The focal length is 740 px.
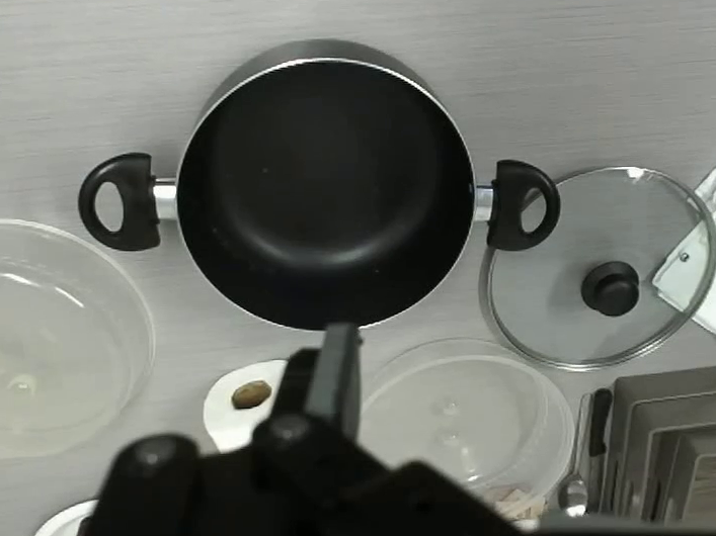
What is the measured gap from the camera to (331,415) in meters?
0.123

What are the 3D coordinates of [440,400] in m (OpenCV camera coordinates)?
(0.094, 0.152, 0.841)

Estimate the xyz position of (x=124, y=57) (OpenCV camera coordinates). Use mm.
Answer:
(-195, -178, 645)

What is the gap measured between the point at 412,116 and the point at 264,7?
156mm

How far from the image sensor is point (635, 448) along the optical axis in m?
0.853

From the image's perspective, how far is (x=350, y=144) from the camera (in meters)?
0.692

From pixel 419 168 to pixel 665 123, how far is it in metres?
0.243

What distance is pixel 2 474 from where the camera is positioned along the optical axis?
0.869 m

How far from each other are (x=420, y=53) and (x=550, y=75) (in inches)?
4.80

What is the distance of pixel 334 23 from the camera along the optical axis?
639mm

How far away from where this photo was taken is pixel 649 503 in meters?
0.874

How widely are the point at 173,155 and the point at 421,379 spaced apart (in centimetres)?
35.4

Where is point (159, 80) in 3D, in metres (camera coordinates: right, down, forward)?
(-0.169, -0.161, 0.656)

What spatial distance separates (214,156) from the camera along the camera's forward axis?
676 millimetres

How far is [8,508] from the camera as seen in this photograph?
0.896 m

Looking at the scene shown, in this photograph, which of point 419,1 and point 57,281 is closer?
point 419,1

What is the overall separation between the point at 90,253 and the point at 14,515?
378mm

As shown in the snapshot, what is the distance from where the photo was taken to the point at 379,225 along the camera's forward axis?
73.4 centimetres

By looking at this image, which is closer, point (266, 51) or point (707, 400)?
point (266, 51)

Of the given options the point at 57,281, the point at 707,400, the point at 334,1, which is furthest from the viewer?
the point at 707,400

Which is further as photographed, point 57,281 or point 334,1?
point 57,281

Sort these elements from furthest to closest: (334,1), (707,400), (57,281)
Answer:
(707,400) > (57,281) > (334,1)

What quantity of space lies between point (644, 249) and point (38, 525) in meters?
0.765
